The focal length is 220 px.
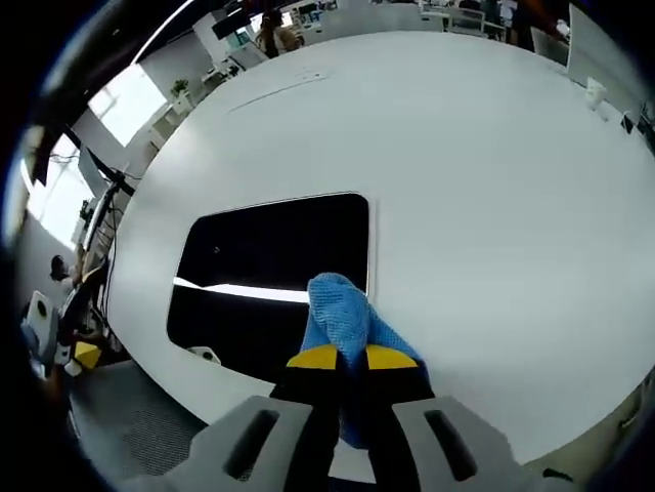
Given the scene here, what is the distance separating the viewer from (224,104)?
50.8 cm

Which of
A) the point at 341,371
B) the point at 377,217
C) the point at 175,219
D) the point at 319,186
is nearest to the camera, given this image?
the point at 341,371

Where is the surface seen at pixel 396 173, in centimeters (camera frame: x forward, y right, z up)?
(18.7, 5.4, 7.1)

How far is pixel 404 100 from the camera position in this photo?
0.795 ft

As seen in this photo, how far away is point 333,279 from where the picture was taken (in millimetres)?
120

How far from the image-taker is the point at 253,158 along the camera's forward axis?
0.267 metres

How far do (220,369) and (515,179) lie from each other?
1.086 ft

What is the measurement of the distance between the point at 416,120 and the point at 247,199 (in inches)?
8.82

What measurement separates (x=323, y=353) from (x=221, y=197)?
247mm

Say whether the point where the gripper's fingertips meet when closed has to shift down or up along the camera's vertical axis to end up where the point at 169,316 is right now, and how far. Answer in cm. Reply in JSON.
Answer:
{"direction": "down", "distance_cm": 2.3}

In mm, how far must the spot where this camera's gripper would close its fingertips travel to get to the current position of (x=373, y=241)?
70

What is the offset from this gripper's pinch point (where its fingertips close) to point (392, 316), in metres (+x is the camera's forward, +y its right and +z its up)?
(0.009, 0.025, 0.011)

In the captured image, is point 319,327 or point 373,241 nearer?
point 319,327

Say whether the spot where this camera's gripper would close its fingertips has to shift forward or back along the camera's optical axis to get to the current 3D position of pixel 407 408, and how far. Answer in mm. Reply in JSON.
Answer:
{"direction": "back", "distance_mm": 73}

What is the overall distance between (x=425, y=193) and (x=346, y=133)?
0.129m

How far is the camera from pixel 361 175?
7.70 inches

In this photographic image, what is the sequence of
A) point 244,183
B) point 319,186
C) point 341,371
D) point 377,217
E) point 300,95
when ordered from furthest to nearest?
point 300,95 → point 244,183 → point 319,186 → point 377,217 → point 341,371

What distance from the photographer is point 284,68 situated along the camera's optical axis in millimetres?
526

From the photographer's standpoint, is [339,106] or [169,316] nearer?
[169,316]

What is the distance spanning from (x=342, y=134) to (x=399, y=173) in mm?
99

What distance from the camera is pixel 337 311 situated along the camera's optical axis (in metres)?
0.105

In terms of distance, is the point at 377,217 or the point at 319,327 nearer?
the point at 319,327

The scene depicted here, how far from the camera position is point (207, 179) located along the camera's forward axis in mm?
288

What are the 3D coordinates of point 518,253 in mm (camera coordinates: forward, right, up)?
(126, 141, -3)

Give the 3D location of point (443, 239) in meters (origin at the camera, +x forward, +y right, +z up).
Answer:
(0.149, 0.079, 0.008)

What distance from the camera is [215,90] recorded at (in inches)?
30.64

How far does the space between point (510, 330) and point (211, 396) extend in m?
0.256
